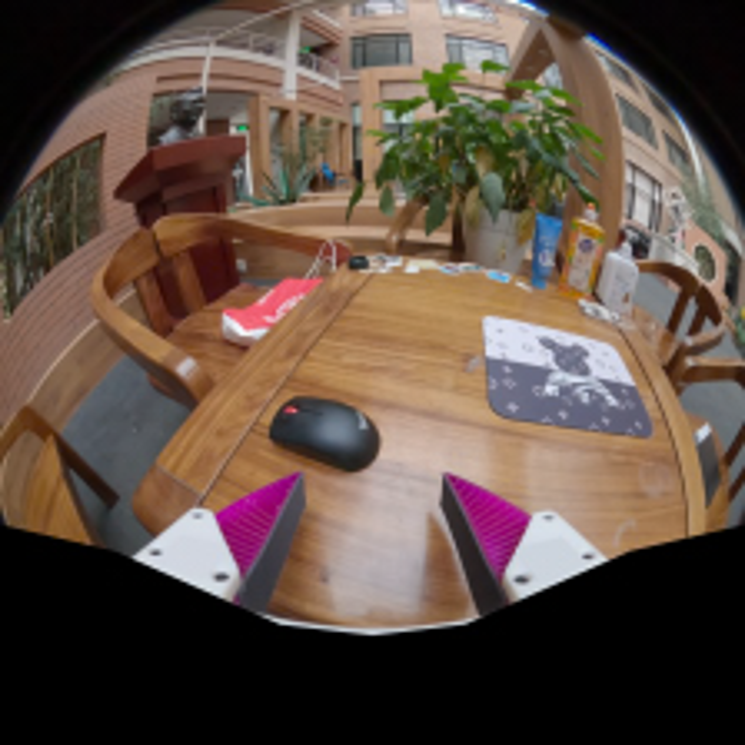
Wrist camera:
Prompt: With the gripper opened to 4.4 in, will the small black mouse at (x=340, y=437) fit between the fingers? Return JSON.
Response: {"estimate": true}

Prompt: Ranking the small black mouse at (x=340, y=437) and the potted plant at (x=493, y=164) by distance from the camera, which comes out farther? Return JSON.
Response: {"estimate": "potted plant"}

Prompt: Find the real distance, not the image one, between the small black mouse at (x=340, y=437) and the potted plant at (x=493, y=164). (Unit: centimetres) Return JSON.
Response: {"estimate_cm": 99.1}

